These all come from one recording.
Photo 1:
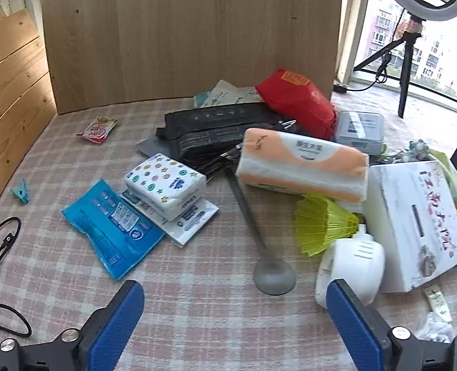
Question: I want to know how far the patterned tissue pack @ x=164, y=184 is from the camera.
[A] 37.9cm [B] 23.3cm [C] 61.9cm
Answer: [B]

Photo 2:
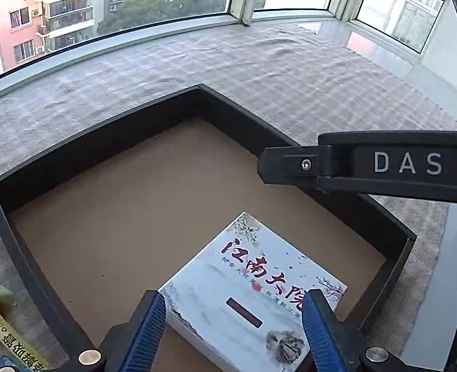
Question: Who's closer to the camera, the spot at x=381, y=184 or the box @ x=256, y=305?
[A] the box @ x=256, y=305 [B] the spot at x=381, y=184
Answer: [B]

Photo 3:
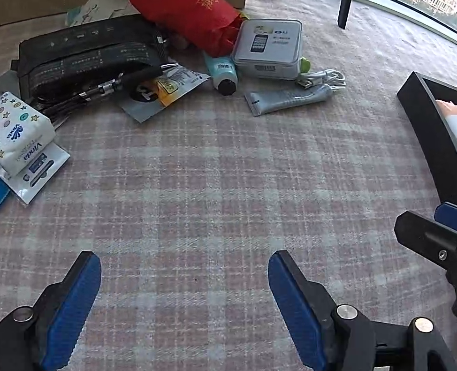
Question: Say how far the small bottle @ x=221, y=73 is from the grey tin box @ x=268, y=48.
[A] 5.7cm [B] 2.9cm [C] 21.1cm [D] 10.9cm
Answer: [A]

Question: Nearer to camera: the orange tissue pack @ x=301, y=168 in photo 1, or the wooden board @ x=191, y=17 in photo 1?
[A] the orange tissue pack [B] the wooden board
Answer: [A]

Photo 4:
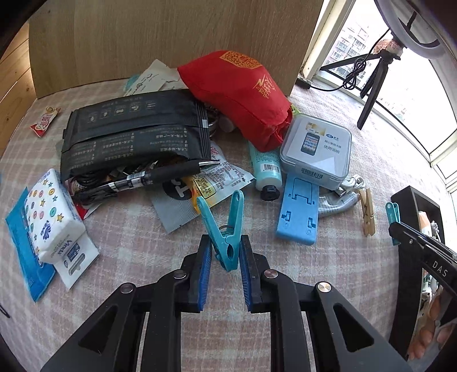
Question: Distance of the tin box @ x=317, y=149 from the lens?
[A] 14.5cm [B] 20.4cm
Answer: [A]

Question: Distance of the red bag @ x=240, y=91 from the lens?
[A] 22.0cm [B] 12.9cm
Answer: [B]

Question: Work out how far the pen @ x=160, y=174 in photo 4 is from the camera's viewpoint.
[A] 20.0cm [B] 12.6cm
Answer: [B]

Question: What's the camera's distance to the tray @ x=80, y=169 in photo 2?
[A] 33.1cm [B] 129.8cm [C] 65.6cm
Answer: [A]

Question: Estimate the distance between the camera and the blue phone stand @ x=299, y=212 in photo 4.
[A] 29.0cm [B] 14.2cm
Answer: [B]

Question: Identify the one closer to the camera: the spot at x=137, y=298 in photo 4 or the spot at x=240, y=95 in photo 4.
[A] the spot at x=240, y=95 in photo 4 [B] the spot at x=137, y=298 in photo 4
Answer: [B]

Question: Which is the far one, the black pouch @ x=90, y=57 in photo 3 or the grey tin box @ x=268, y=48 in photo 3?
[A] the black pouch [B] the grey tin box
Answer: [B]

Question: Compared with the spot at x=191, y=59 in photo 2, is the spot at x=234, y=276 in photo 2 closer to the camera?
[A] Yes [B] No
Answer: [A]

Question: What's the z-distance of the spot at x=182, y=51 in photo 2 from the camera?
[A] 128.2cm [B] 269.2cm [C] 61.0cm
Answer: [C]

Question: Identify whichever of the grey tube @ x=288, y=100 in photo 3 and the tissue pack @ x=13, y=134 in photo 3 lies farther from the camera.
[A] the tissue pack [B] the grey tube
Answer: [B]

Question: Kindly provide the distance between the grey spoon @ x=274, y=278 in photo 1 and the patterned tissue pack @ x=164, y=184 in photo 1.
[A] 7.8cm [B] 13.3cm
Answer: [B]

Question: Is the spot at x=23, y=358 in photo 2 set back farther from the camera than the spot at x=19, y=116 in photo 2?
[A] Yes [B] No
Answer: [B]

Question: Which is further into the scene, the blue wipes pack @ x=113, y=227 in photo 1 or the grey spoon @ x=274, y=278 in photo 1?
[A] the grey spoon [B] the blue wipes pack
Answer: [B]

